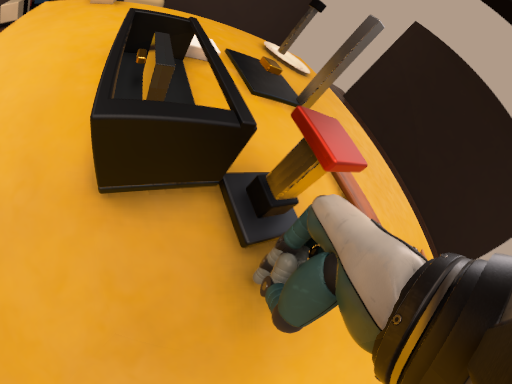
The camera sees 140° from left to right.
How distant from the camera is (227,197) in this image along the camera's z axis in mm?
203

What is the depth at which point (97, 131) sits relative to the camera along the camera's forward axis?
3.72 inches

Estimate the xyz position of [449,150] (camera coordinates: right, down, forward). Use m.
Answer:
(4.040, -0.866, 2.977)

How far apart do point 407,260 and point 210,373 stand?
156 millimetres

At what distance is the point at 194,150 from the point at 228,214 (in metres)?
0.080

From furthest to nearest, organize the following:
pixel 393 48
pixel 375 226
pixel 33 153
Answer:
pixel 393 48, pixel 33 153, pixel 375 226

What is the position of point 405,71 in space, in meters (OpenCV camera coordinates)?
(3.509, -2.828, 3.444)

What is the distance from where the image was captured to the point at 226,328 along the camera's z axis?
0.473 ft

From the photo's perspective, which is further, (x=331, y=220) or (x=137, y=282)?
(x=137, y=282)

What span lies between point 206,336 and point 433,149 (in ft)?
16.625

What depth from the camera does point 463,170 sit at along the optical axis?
2.756 metres

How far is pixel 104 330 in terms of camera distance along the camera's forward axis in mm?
96

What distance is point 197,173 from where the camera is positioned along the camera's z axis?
0.589 ft

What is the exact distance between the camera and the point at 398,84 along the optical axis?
3.668 m

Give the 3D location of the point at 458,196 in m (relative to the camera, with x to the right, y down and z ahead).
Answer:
(4.194, 0.093, 2.883)

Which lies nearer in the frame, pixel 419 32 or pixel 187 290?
pixel 187 290

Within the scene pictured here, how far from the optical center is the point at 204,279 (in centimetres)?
15.9

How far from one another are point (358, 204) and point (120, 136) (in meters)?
0.345

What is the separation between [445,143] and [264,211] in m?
4.995

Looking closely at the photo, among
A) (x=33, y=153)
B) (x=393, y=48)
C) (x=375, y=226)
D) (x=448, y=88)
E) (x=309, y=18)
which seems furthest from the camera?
(x=393, y=48)

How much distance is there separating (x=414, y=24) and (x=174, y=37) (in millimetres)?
6119

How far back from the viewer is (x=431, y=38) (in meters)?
2.649
